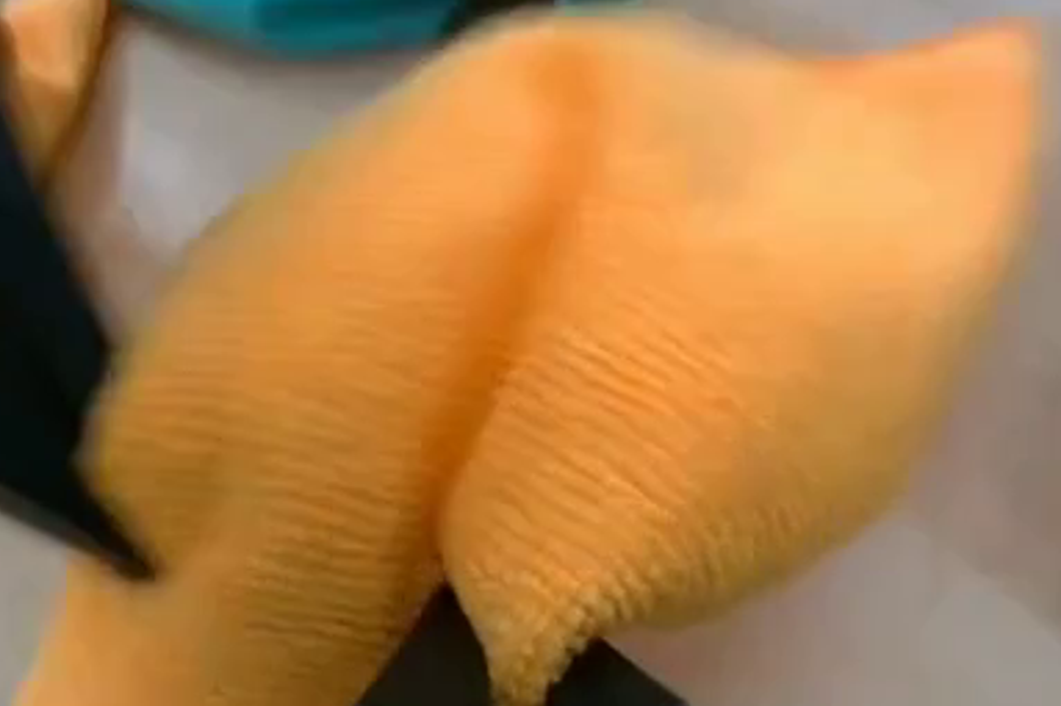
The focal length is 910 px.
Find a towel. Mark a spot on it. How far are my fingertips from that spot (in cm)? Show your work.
Where the fingertips would meet: at (510, 625), depth ≈ 10.9 cm
Towel: at (547, 358), depth ≈ 9.4 cm
Ahead = object depth - fingertip depth = 9.4 - 10.9 = -1.5 cm
Right of the fingertips ≈ 0.2 cm
Down from the fingertips ≈ -3.0 cm
Straight-line distance = √(ahead² + right² + down²) = √((-1.5)² + 0.2² + (-3.0)²) = 3.4 cm
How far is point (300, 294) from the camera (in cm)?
9.7
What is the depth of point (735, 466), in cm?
9.0
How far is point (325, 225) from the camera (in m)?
0.099
